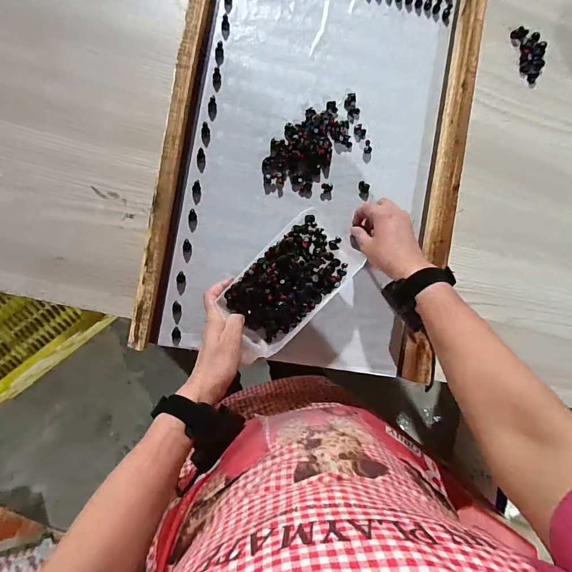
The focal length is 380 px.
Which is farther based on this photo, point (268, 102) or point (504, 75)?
point (504, 75)

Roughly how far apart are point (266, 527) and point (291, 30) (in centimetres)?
58.5

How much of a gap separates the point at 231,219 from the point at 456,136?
0.337 meters

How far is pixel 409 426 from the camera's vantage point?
1.295 meters

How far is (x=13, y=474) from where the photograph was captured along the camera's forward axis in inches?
42.75

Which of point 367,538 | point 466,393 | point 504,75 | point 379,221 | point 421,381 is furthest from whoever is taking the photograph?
point 504,75

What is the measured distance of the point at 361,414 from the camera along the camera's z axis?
1.671 feet

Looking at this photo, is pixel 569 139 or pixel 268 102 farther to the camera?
pixel 569 139

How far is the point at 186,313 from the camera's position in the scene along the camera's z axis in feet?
1.675

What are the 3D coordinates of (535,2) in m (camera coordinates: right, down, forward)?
(0.378, -0.430, 0.575)

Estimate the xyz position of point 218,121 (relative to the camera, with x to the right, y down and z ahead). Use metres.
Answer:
(-0.091, -0.222, 0.513)

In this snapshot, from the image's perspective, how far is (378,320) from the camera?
1.794 feet

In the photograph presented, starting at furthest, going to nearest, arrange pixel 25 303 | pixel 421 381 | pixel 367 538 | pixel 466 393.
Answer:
pixel 25 303
pixel 421 381
pixel 466 393
pixel 367 538

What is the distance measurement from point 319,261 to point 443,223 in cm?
19.1

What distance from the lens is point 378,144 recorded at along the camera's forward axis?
1.793 ft

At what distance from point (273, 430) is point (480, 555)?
25.4cm

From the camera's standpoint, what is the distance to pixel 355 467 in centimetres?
33.8

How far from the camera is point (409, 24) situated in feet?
1.819

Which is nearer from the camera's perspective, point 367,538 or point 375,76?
point 367,538

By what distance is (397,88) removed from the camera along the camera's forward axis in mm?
553

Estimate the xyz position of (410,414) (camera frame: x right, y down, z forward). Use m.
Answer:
(0.424, 0.440, 1.295)

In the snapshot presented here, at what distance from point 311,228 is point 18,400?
1050 mm

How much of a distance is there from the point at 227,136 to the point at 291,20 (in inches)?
7.45
